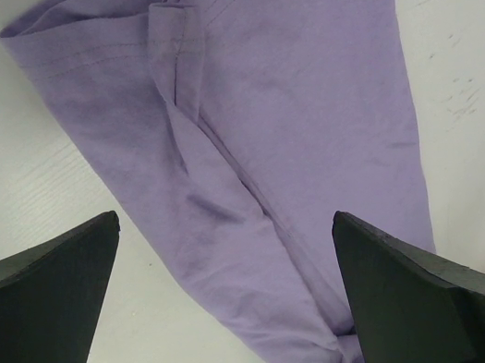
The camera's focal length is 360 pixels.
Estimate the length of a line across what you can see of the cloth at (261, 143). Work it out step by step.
Real size ≈ 21.7 cm
Opposite edges: (143, 232), (399, 41)
Size in pixels = √((399 - 143)² + (232 - 41)²) = 319 px
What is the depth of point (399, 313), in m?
0.092
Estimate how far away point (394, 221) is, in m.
0.368
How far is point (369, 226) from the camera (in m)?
0.123
